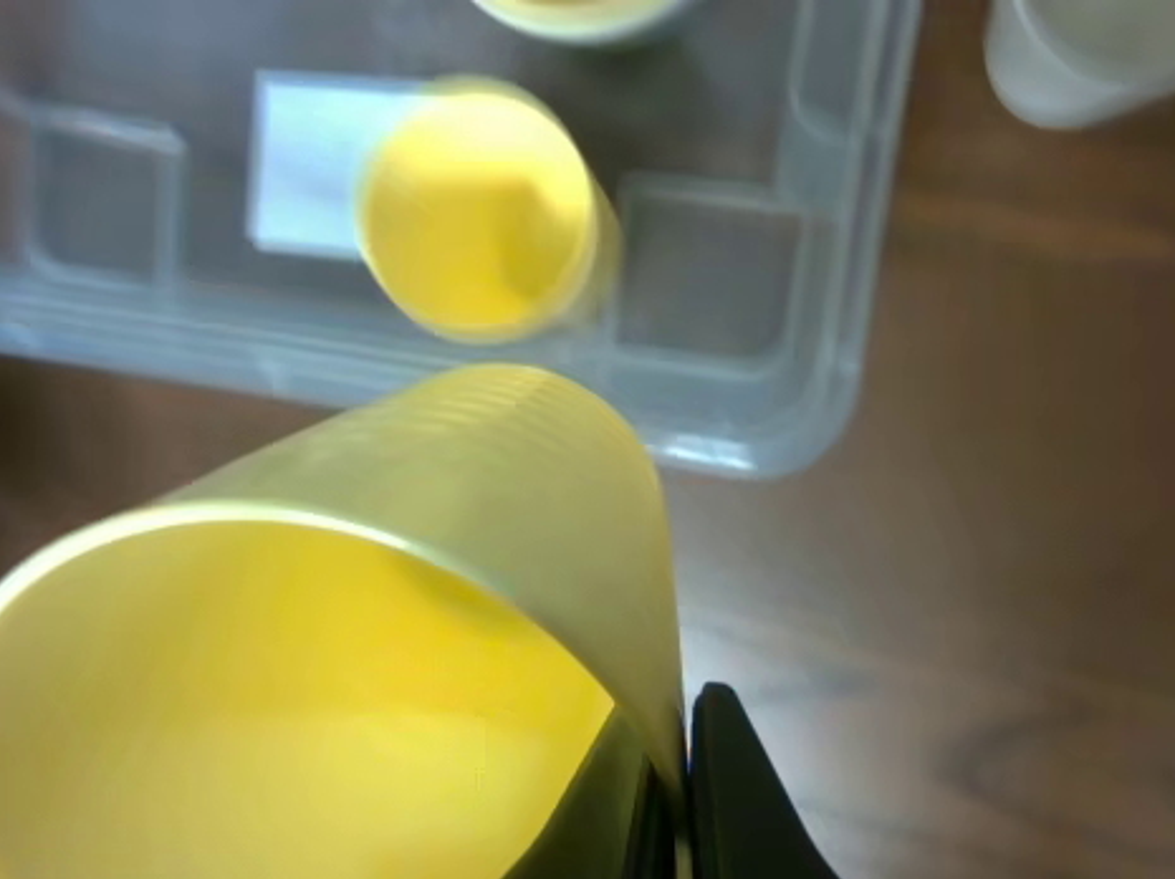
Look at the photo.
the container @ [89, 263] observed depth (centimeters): 37.6
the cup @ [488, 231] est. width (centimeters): 7.2
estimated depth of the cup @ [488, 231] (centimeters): 26.3
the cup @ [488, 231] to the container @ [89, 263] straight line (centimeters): 23.9
